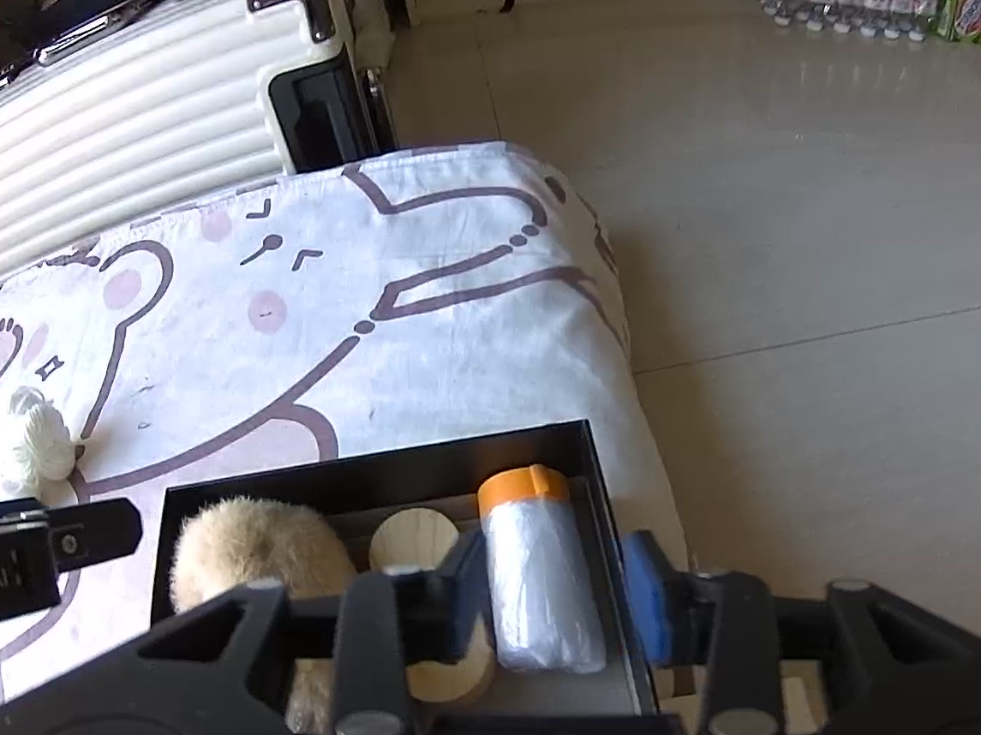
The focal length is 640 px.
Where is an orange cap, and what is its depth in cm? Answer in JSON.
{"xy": [523, 487], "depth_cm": 27.4}
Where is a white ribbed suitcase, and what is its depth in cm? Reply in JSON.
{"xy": [121, 119], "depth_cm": 41.7}
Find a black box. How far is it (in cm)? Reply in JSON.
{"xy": [378, 466], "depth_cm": 26.5}
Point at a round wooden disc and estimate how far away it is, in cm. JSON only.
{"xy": [412, 539], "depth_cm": 27.9}
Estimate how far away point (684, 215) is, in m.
0.715
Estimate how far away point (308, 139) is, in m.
0.494
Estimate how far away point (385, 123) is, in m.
0.543
